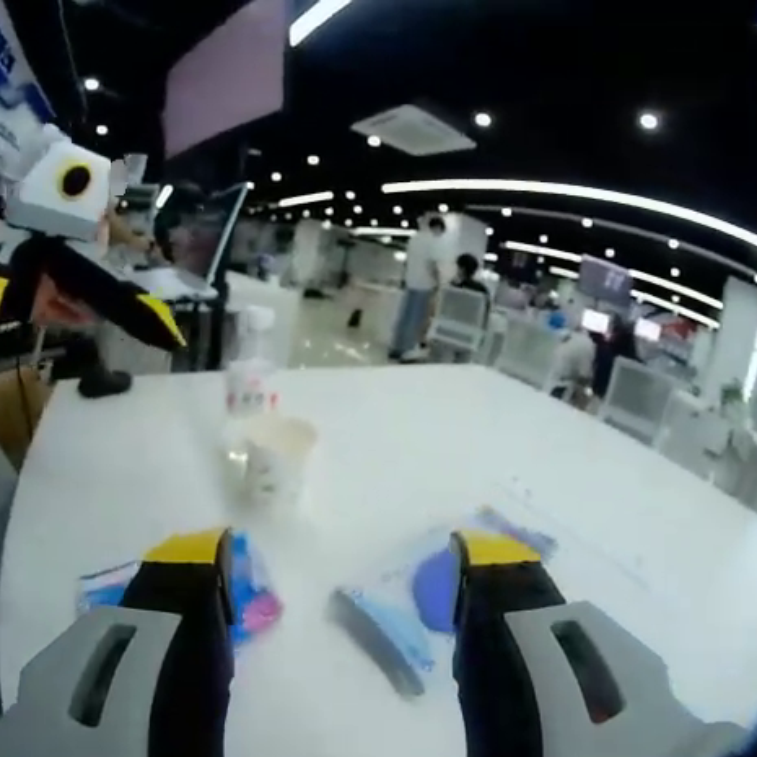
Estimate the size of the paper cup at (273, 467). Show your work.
Real span: about 8.9 cm
Endpoints: (265, 506), (284, 417)
Span in the image = sqrt((284 - 265)^2 + (506 - 417)^2) = 91 px
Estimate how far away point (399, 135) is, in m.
2.805
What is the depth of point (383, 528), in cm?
32.1
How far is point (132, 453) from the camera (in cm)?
35.1
